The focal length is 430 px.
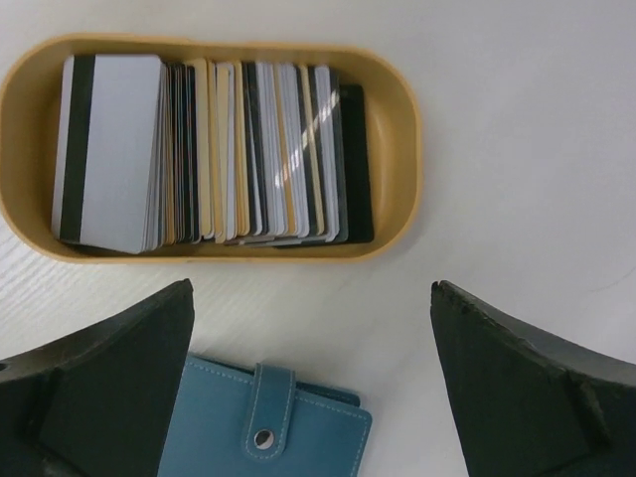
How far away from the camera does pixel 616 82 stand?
260mm

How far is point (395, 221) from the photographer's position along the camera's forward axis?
217 millimetres

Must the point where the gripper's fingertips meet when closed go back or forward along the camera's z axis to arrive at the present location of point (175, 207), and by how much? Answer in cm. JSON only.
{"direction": "forward", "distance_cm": 5.1}

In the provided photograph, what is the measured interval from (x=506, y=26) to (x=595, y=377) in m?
0.25

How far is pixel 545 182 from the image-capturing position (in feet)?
0.83

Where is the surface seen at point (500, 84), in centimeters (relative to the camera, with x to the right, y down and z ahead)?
(10.7, -9.0, 25.2)

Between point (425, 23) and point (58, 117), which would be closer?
point (58, 117)

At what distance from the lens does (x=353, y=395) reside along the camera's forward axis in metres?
0.24

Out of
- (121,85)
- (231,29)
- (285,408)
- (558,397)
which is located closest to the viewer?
(558,397)

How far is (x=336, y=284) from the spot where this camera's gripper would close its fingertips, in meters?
0.09

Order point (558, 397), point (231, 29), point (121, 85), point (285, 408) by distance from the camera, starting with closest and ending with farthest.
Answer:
point (558, 397) < point (121, 85) < point (285, 408) < point (231, 29)

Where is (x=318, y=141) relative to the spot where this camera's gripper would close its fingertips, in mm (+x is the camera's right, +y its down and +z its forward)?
(3, -65, 63)

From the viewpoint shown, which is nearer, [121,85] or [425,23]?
[121,85]

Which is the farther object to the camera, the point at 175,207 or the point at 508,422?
the point at 175,207

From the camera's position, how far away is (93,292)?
0.23m

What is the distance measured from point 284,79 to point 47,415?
181 millimetres

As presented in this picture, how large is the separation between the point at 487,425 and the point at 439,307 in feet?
0.14

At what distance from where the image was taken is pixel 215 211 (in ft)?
0.68

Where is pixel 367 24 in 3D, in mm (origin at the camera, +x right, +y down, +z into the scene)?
(28, -122, 244)

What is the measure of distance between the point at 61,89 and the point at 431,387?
24.8cm

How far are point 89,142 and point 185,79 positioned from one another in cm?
5.3

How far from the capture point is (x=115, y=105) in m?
0.19

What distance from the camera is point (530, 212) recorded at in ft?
0.83

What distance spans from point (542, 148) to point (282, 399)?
20.5 centimetres

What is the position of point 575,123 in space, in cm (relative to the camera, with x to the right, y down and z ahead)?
(15.4, -6.9, 25.7)

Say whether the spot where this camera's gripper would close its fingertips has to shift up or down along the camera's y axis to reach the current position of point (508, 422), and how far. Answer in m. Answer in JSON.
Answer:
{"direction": "down", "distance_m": 0.021}

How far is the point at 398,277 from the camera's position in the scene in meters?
0.24
